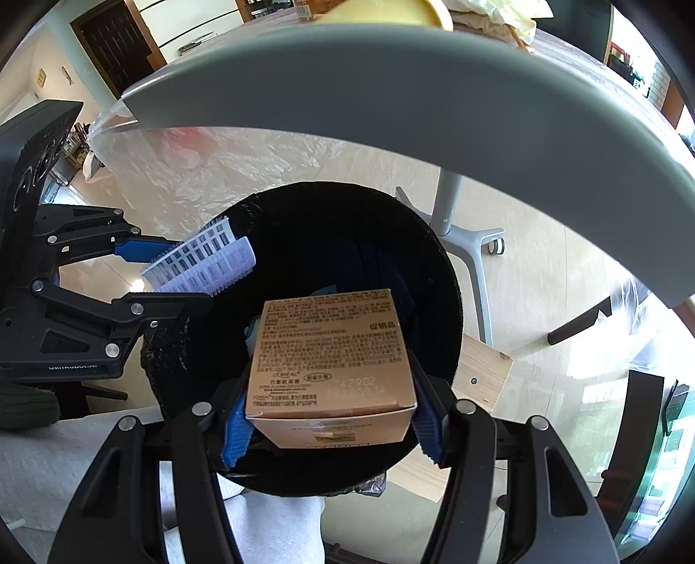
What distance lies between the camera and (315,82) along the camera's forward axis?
5.9cm

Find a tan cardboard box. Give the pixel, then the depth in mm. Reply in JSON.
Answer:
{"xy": [330, 352], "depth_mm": 94}

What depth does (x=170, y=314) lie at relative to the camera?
4.67 inches

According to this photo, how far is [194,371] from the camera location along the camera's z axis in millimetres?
197

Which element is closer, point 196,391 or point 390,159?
point 196,391

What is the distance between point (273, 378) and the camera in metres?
0.09

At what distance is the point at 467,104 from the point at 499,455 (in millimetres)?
92

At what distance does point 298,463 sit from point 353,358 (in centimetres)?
11.1

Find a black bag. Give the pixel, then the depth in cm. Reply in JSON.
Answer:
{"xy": [438, 269], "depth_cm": 16.8}

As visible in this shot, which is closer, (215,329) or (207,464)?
(207,464)

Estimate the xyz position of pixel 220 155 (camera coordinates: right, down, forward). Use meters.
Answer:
(-0.189, -0.227, 0.368)

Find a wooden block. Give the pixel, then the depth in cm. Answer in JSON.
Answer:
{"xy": [482, 373], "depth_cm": 34.0}

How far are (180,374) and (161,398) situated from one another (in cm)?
3.6

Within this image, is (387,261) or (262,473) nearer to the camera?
(262,473)

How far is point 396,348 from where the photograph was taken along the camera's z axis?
9.2cm

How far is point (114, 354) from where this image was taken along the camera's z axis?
83 mm

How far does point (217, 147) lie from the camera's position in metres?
0.36

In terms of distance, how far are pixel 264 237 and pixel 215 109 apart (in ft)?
0.50

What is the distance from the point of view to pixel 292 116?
7.6cm

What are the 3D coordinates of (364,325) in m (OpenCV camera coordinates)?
(0.011, 0.012, 0.101)

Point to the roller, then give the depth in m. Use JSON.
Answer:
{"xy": [204, 260], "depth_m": 0.141}
